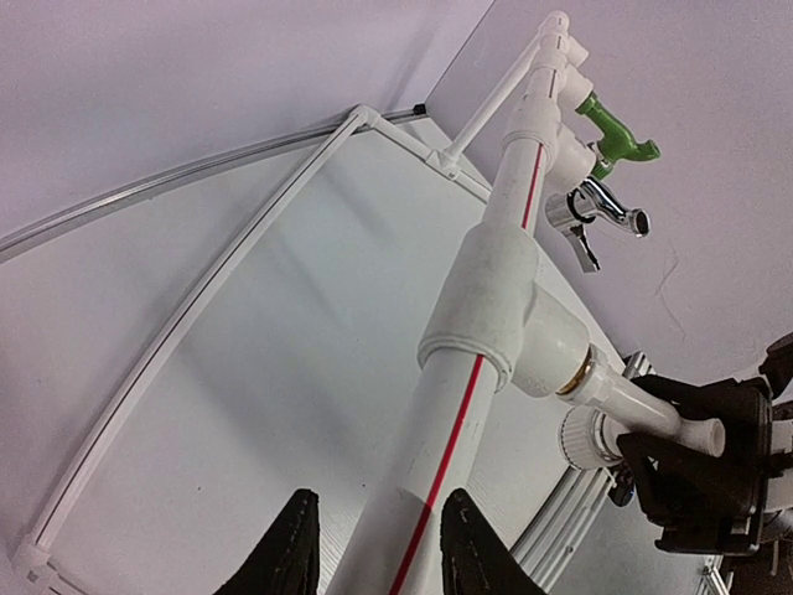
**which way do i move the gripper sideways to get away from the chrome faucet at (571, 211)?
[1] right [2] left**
2

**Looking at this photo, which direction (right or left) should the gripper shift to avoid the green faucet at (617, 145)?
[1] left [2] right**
1

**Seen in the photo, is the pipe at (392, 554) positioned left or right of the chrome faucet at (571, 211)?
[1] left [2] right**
1

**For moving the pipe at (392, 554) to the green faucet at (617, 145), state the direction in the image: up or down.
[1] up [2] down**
1

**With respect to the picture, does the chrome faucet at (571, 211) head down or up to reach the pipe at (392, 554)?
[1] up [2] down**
2

